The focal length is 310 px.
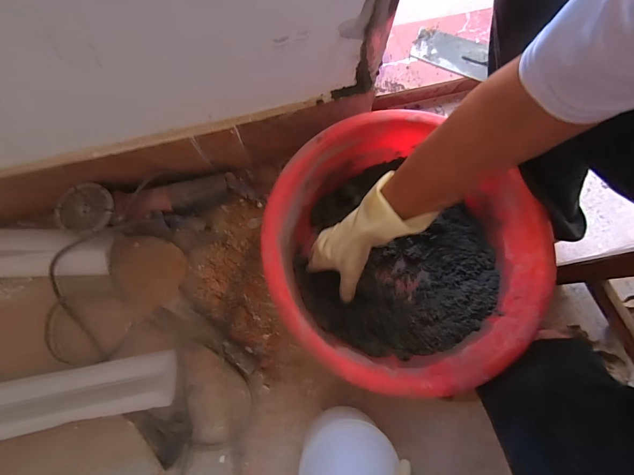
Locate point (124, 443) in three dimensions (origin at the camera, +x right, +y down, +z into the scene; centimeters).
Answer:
(-33.4, 35.8, 54.0)

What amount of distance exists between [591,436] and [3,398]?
0.80 metres

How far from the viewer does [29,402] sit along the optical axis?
0.49 meters

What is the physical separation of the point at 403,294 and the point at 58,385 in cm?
61.5

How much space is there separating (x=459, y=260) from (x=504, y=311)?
0.403ft

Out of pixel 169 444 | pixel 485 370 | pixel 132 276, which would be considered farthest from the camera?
pixel 132 276

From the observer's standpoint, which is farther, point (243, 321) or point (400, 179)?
point (243, 321)

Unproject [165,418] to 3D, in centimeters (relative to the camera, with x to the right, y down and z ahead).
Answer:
(-26.2, 31.3, 53.6)

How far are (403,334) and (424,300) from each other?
81 mm

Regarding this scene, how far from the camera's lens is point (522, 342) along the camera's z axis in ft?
1.43

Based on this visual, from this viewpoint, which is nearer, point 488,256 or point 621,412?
point 621,412

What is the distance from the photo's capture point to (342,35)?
0.43 meters

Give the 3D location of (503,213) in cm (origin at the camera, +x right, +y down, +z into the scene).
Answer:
(33.0, -4.3, 54.8)

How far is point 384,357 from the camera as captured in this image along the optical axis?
51.4 cm

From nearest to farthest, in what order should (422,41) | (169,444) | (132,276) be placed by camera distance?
(169,444)
(132,276)
(422,41)

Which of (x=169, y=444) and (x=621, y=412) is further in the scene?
(x=169, y=444)

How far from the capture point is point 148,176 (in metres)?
0.58

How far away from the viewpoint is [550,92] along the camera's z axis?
9.50 inches

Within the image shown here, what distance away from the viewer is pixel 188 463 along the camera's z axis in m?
0.53

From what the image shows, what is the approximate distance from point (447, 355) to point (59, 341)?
66.7 centimetres

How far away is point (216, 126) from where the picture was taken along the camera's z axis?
519 millimetres

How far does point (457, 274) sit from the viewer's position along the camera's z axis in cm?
58.6

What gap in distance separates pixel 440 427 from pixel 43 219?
86.3 centimetres
